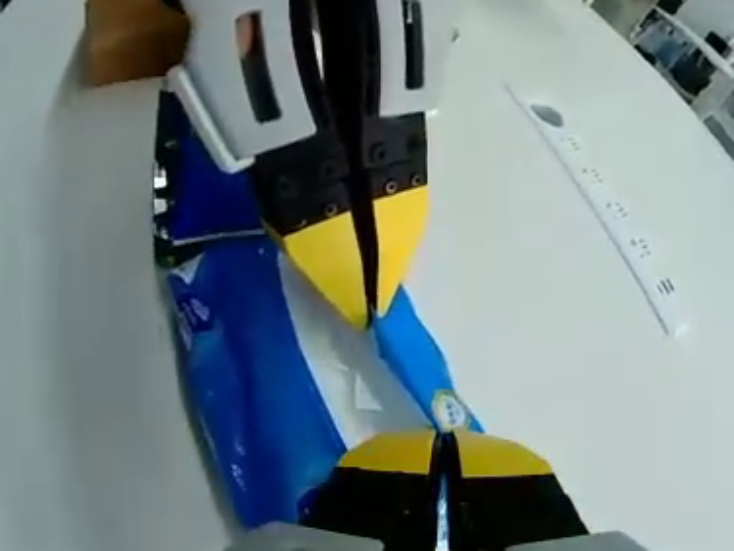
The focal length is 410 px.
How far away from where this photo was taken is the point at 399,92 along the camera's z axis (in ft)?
0.344

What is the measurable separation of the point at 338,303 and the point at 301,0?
0.088 meters

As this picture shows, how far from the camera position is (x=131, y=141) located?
0.727 ft

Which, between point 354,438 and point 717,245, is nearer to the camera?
point 354,438

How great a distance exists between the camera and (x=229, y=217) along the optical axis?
0.641 ft

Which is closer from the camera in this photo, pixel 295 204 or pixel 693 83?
pixel 295 204

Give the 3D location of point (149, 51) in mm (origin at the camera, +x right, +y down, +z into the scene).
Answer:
(-164, -150, 233)

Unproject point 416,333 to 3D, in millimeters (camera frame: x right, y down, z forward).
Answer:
(17, 21, 146)

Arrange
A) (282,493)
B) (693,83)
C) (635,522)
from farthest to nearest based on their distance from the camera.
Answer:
(693,83)
(635,522)
(282,493)

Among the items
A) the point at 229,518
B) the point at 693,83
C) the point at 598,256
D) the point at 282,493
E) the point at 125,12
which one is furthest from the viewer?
the point at 693,83

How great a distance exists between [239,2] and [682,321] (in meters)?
0.367

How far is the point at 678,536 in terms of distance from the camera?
170 millimetres

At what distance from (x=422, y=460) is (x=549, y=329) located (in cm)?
17.3

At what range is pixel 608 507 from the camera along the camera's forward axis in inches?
6.98

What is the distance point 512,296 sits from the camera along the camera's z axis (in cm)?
23.8

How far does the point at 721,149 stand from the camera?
57.2 cm

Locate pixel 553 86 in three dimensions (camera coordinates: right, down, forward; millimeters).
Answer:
(216, -224, 416)

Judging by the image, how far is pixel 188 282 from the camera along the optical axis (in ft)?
0.568

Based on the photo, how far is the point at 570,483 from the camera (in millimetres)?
183

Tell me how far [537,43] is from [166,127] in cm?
50.8

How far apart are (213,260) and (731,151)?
2.424 m

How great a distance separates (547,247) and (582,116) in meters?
0.238

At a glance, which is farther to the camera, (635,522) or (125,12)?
(125,12)
